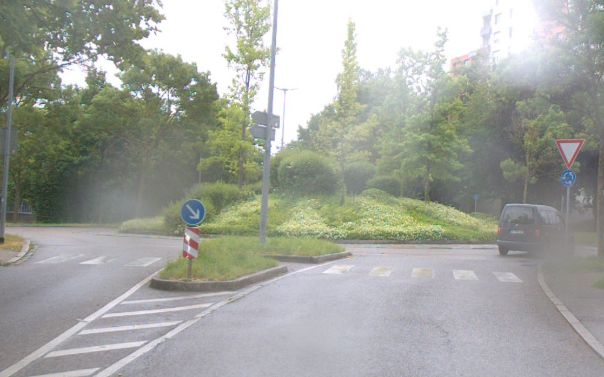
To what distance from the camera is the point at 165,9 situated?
16773 mm

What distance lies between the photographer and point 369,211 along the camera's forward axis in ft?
126

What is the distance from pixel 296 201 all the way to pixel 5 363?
32.3 m

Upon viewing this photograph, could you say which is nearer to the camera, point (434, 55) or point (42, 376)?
point (42, 376)

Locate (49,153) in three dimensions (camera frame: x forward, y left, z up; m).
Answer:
(55.11, 15.46, 2.03)

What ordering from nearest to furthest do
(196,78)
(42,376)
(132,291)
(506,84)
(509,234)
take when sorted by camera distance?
(42,376), (132,291), (506,84), (509,234), (196,78)

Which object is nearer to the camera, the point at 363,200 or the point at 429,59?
the point at 363,200

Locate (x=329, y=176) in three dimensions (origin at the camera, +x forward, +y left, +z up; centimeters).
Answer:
(4127, -132, 51)

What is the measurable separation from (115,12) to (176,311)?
5.75m

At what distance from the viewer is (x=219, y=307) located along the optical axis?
1319cm

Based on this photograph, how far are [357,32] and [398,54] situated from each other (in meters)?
8.69

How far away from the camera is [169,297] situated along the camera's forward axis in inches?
591

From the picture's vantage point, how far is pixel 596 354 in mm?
9732

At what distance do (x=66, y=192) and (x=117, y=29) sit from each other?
51.2m

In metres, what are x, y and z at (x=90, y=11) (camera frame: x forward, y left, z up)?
(16.27, 3.83, 3.06)

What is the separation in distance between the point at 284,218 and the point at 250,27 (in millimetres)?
9577

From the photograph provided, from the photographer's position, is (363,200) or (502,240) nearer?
(502,240)

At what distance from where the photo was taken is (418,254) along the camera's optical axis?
97.9ft

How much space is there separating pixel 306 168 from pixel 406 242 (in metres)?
7.72

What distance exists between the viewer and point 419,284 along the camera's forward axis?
18.0 meters

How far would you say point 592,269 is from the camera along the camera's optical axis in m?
23.0

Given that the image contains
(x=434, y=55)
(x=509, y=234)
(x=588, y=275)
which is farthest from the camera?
(x=434, y=55)

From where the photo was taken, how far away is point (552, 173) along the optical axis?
18.9 metres
